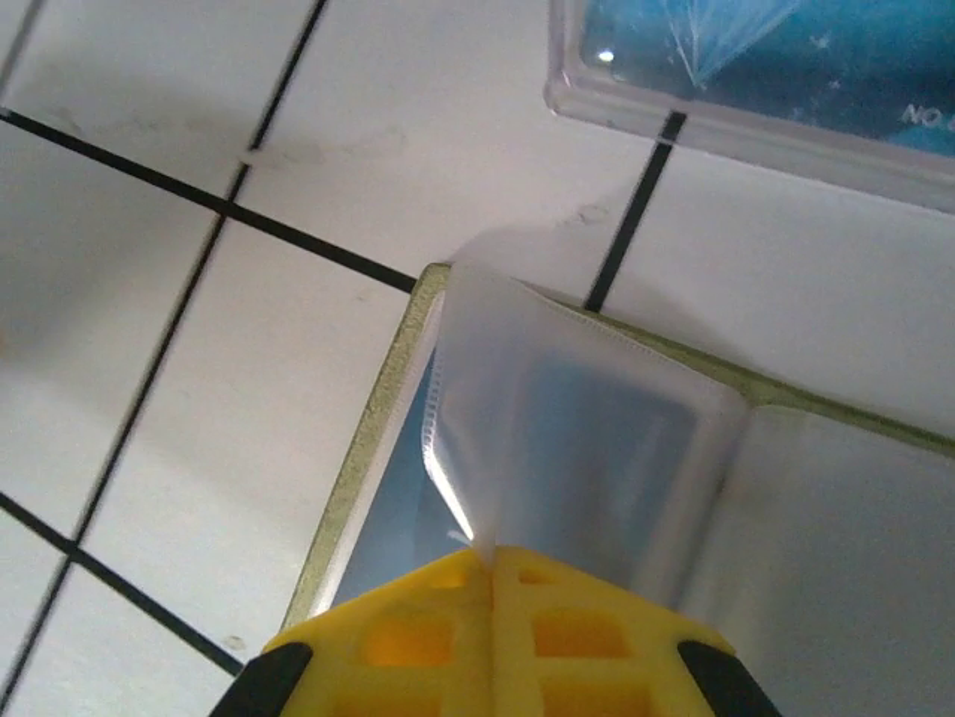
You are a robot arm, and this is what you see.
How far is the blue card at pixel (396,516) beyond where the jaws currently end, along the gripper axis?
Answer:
Approx. 0.035 m.
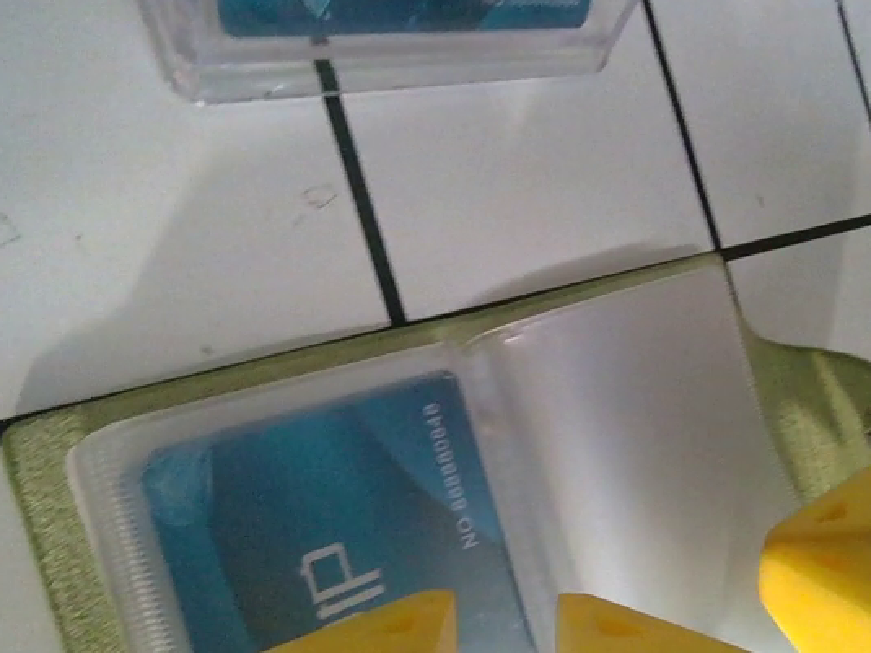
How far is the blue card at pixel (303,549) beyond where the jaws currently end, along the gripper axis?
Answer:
Approx. 0.013 m.
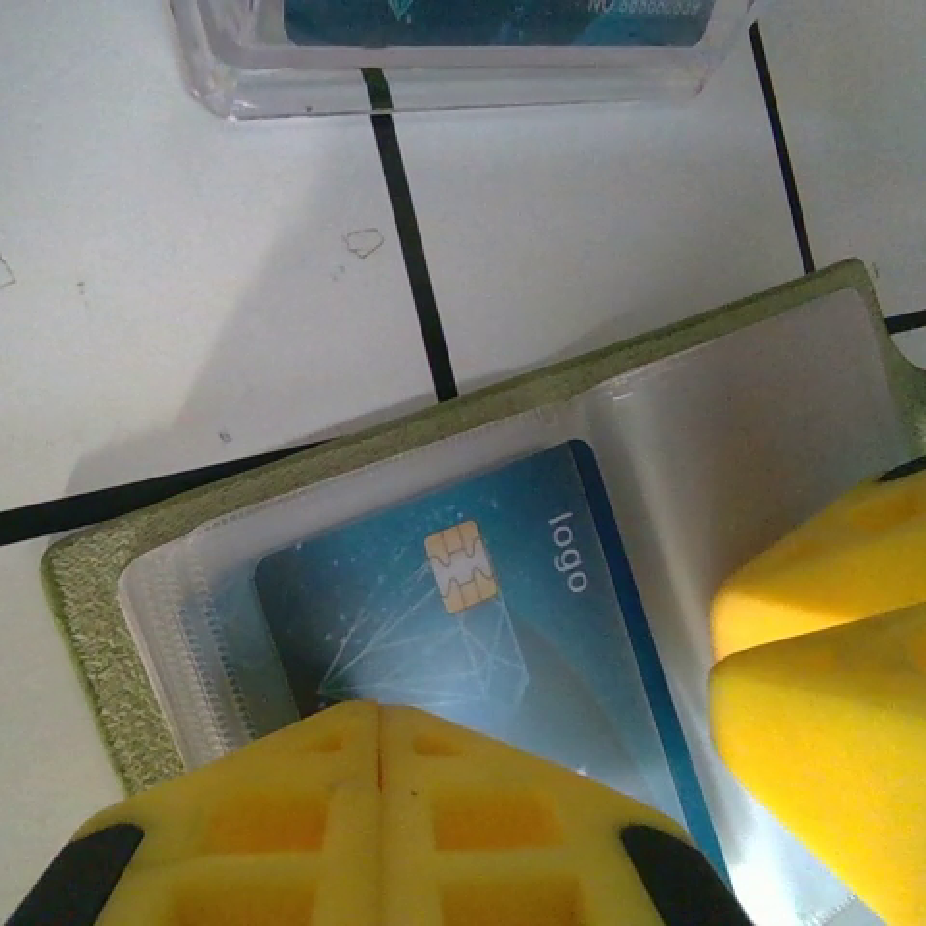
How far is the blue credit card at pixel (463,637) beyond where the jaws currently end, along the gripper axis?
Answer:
Approx. 0.012 m.
